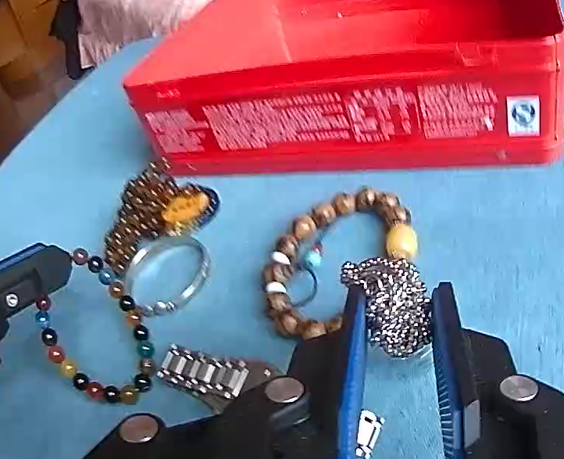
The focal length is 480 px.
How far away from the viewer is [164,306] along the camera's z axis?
225 millimetres

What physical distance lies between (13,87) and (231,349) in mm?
3413

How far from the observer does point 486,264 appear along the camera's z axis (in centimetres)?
18.3

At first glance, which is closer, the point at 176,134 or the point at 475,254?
the point at 475,254

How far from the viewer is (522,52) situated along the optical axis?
17.0cm

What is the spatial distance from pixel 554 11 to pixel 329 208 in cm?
14.7

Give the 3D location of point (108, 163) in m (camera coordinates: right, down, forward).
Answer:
(-0.135, -0.046, 0.351)

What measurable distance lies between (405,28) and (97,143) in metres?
0.274

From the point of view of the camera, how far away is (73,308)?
9.86 inches

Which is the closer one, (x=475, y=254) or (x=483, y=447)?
(x=483, y=447)

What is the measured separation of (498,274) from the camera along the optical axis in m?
0.177

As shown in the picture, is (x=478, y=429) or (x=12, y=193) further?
(x=12, y=193)

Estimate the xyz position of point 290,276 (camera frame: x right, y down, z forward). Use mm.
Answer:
(3, 20, 210)

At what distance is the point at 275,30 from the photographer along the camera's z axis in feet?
1.405

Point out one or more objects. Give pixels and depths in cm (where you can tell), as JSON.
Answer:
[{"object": "multicoloured bead bracelet", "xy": [101, 330]}, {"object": "amber pendant", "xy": [187, 208], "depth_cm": 26.4}, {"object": "sparkly beaded ornament", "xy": [394, 306], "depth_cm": 11.3}, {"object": "wooden bead bracelet", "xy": [337, 259]}, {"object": "open red tin box", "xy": [366, 118], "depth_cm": 22.2}, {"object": "steel watch", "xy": [207, 374], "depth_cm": 18.3}]

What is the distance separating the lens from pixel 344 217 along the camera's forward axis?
0.749 feet

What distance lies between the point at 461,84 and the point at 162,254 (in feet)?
0.574

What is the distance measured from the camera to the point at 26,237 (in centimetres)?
32.0
